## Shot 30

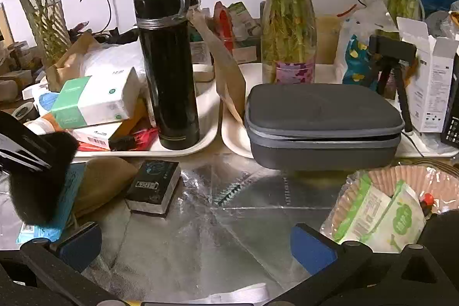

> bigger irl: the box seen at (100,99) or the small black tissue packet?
The box.
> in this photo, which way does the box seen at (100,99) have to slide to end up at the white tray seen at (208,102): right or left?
Right.
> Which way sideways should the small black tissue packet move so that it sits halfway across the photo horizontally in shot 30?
Right.
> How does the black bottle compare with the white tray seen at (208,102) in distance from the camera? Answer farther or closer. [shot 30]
Closer.
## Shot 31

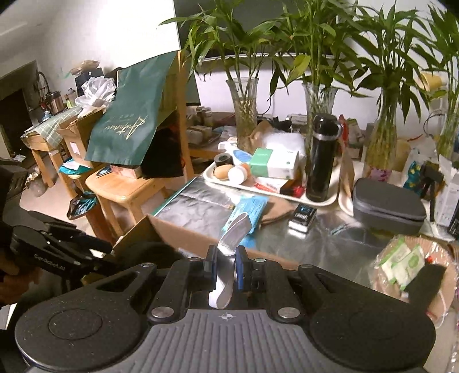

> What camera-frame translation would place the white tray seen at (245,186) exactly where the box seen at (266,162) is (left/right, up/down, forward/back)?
5.5 cm to the right, 6.3 cm up, 5.7 cm back.
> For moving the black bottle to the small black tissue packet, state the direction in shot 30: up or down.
Down.
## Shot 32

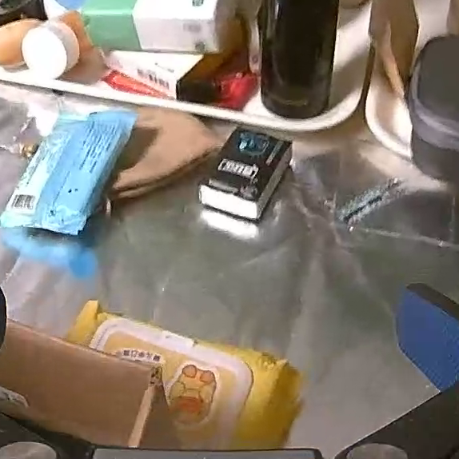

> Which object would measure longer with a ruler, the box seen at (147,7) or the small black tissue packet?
The box.
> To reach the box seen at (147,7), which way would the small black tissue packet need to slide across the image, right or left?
Left.
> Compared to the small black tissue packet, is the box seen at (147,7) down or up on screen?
Up.
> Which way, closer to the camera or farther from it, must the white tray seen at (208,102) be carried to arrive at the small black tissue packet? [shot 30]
Closer.
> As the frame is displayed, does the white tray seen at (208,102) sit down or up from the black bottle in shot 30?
Down.
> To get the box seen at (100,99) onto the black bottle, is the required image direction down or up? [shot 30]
Up.
